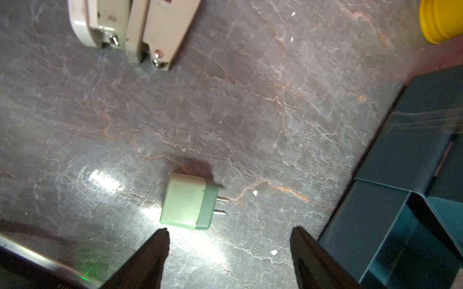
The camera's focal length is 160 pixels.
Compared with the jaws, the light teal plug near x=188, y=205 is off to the left.
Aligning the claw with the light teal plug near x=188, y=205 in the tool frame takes 0.04 m left and 0.02 m down.
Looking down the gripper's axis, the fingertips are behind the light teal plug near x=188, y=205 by 0.04 m.
